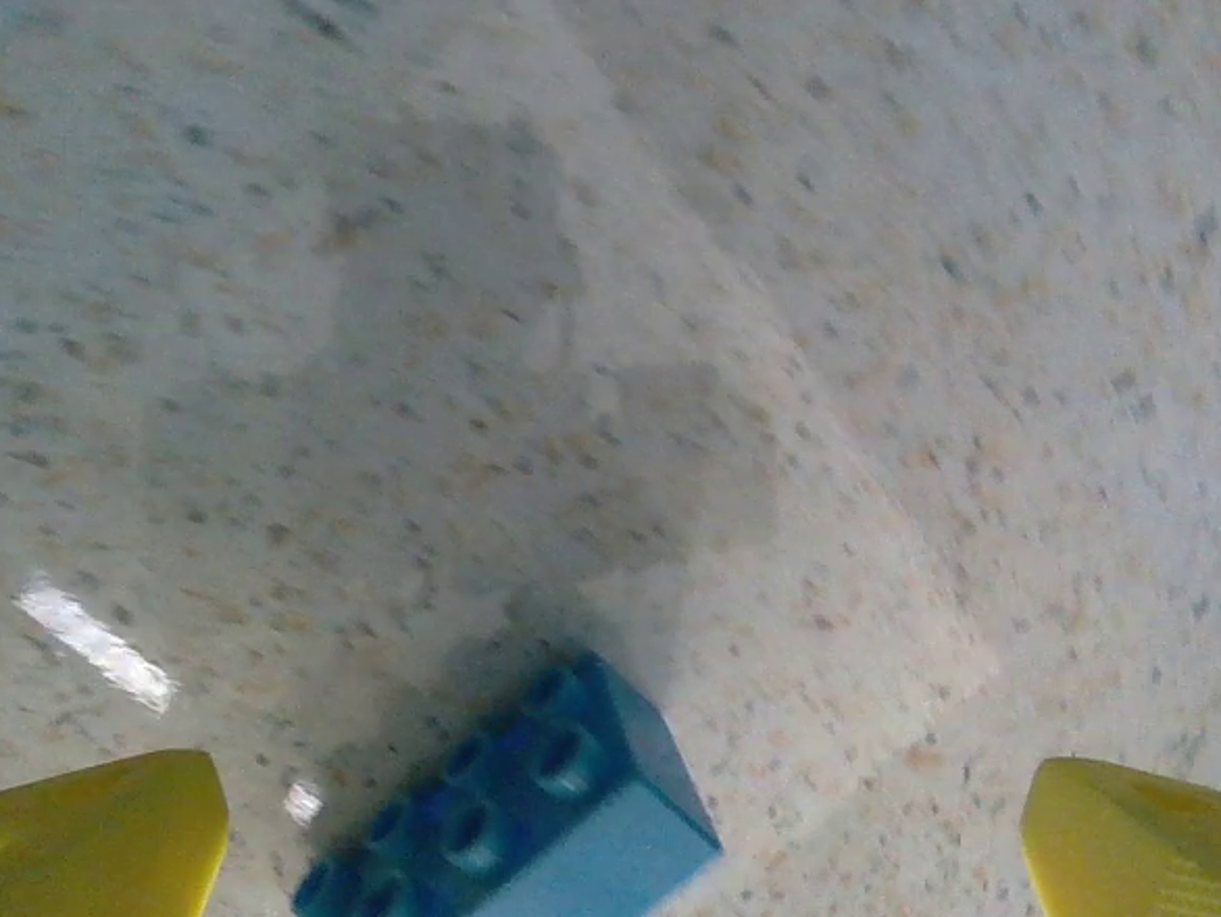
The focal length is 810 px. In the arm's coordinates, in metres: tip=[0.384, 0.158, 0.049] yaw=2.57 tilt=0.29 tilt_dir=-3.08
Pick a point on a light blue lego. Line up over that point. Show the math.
Light blue lego: at (496, 845)
Where the gripper would land: (593, 720)
Error right in the picture ≈ -0.015 m
Error up in the picture ≈ -0.014 m
Picture right, in the arm's axes = (cos(yaw), sin(yaw)) = (cos(2.57), sin(2.57)) = (-0.841, 0.541)
Picture up, in the arm's axes = (-sin(yaw), cos(yaw)) = (-0.541, -0.841)
Move = error right × picture right + error up × picture up = -0.015 × (-0.841, 0.541) + (-0.014) × (-0.541, -0.841) = (0.020, 0.004) m
Goal = tip + move = (0.384, 0.158) + (0.020, 0.004) = (0.404, 0.162) m
Length of the move = √(0.020² + 0.004²) = 0.02040 m
Lined up before moving (within 0.02 m)? 0.02040 ≥ 0.02, so no
